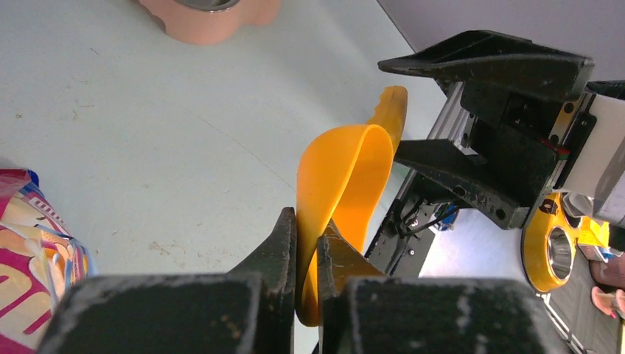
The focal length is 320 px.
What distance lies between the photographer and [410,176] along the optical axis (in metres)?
0.615

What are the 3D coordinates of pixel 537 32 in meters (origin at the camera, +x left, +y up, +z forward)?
(-0.428, 0.280, 0.602)

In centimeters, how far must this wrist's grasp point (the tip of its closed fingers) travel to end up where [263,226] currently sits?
30.7

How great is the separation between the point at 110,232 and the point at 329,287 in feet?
1.190

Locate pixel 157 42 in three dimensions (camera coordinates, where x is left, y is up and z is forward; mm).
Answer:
(201, 173, 401)

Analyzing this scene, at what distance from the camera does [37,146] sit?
32.4 cm

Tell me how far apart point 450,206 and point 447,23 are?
39.2 centimetres

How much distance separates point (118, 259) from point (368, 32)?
1.844ft

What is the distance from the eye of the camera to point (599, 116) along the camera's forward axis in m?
0.177

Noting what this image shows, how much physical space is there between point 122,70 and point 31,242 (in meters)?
0.290

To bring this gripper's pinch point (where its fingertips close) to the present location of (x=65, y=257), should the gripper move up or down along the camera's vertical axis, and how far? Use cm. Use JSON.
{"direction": "down", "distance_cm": 2.9}

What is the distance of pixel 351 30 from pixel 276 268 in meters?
0.596

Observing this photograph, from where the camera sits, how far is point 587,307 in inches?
101.38

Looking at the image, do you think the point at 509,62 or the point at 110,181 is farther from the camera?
the point at 110,181

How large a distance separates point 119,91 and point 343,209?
333 mm

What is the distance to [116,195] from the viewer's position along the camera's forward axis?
35.5cm

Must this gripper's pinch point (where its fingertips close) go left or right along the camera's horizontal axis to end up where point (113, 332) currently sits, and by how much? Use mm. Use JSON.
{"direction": "left", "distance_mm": 17}

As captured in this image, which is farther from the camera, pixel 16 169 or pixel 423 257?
pixel 423 257

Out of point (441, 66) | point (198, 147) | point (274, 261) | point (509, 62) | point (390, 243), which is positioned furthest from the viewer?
point (390, 243)

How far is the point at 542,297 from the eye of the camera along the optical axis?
0.033 m

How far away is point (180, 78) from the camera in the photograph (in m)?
0.411

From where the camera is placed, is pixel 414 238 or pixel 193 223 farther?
pixel 414 238

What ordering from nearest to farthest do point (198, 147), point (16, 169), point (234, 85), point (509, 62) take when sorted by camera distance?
1. point (509, 62)
2. point (16, 169)
3. point (198, 147)
4. point (234, 85)

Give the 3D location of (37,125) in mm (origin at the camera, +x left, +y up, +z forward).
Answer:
(288, 54, 327)

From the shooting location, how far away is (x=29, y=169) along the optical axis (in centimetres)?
31.6

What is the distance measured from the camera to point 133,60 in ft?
1.259

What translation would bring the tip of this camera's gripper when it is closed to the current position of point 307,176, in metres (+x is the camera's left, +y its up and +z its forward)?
(0.001, 0.018, -0.007)
